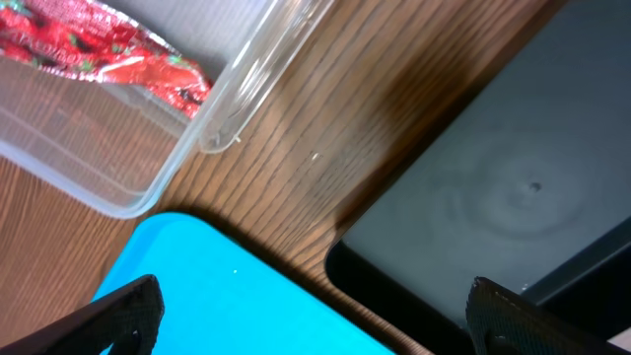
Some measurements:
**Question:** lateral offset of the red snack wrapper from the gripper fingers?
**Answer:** Left: 14.3 centimetres

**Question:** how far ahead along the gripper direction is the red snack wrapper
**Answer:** 13.3 centimetres

